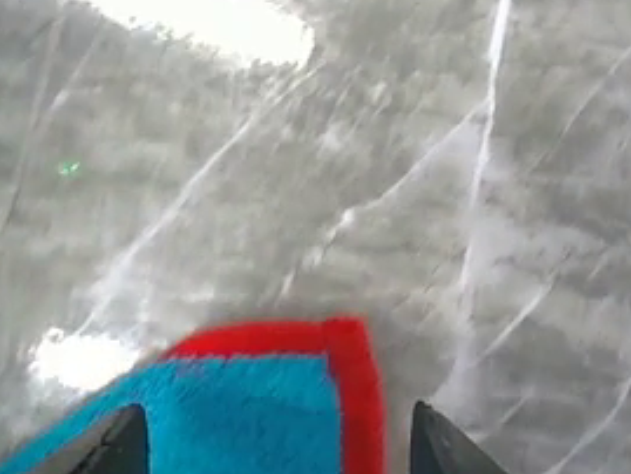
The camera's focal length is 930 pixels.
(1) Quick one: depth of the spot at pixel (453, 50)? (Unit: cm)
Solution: 16.0
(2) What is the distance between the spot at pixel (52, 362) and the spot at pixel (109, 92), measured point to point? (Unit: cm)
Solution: 5.2
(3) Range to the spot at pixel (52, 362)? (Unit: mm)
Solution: 176
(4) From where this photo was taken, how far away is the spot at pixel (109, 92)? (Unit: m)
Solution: 0.168
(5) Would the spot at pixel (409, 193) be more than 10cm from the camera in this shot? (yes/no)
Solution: Yes
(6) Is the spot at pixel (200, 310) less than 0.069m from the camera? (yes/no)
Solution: No
